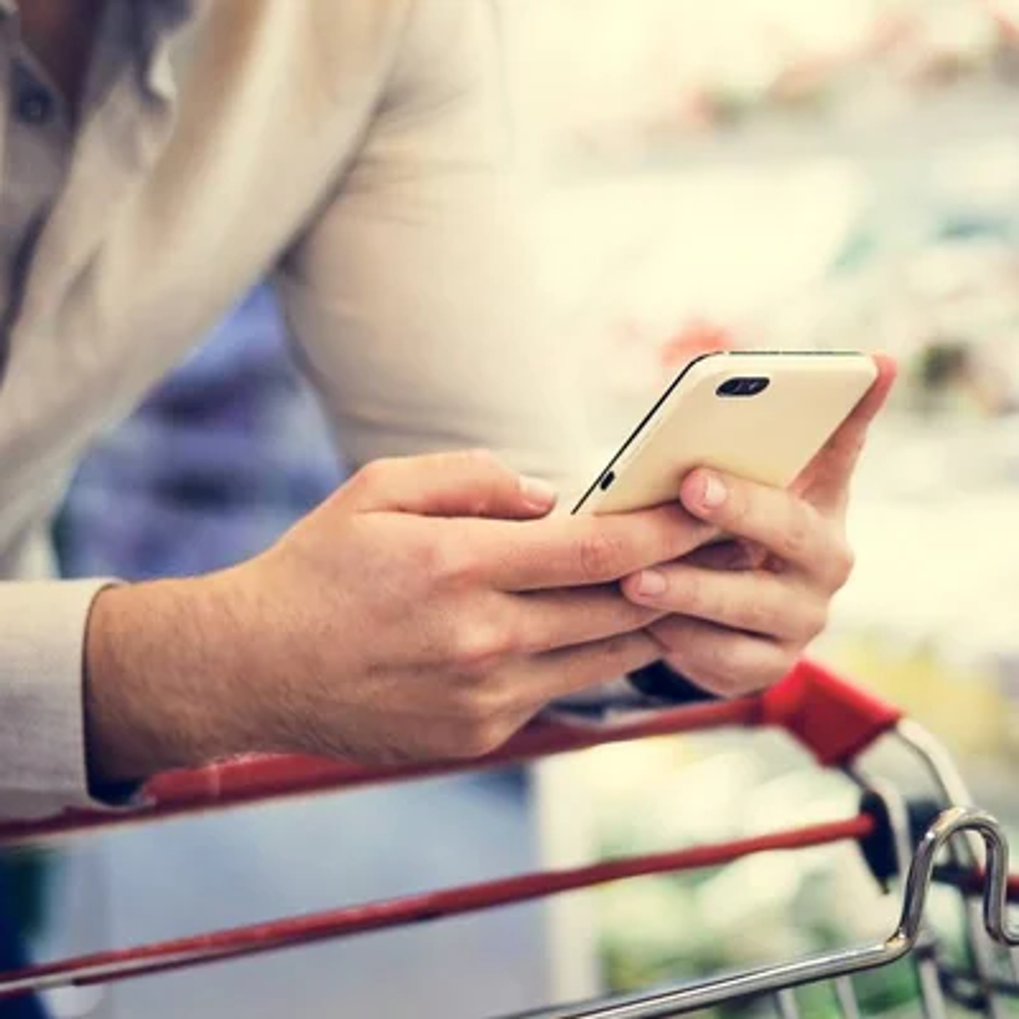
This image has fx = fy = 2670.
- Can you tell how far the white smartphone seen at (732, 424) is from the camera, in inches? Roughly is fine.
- About 34 in
